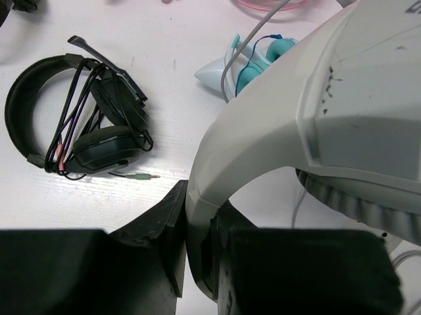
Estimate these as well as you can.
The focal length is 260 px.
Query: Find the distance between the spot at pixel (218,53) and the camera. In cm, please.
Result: Maybe 41.5cm.
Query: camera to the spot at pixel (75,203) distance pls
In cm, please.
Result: Somewhere near 36.0cm.
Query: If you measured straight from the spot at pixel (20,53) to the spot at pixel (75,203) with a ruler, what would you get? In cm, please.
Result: Close to 23.8cm.
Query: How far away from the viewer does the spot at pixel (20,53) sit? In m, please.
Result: Roughly 0.379m.
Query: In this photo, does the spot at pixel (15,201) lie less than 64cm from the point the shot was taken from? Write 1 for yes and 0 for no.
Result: 1
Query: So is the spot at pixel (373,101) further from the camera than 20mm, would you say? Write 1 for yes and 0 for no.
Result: 1
